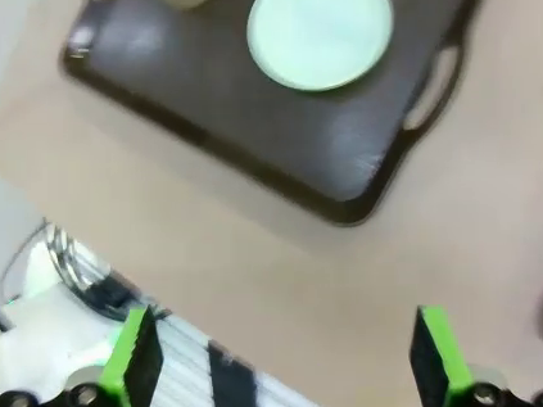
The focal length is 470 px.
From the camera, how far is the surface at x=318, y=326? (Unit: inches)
16.5 inches
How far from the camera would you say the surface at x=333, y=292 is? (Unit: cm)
41.5 centimeters
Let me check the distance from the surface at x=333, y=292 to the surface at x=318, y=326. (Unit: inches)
1.4 inches
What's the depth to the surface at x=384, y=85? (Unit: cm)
39.8 centimeters
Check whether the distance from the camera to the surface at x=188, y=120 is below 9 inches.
No
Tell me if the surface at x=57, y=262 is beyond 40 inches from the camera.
No
